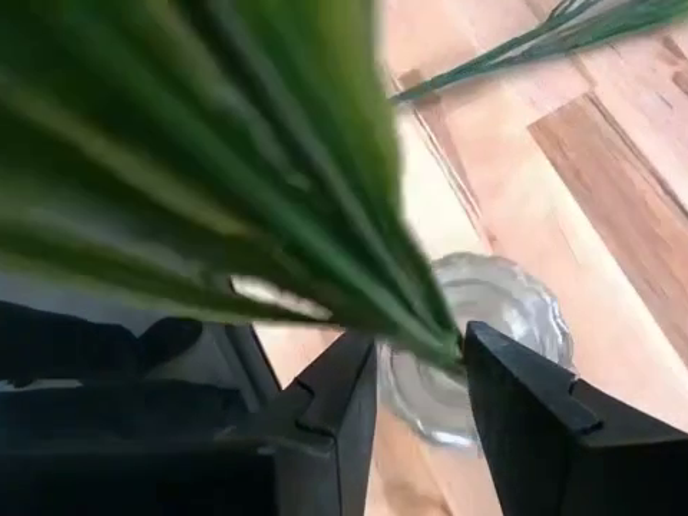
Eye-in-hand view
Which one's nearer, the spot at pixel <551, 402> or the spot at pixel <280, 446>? spot at pixel <280, 446>
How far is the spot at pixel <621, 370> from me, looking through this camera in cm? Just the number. 21.1
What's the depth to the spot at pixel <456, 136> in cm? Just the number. 24.9
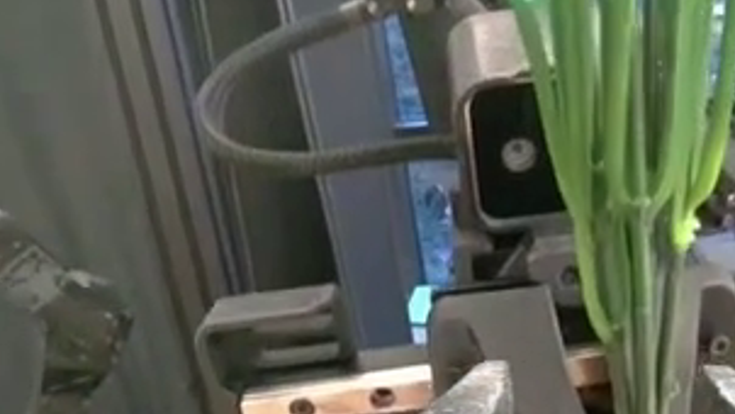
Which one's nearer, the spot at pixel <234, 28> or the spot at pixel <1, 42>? spot at pixel <1, 42>
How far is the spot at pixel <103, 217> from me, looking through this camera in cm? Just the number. 237.4
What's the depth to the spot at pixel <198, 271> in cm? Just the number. 48.9
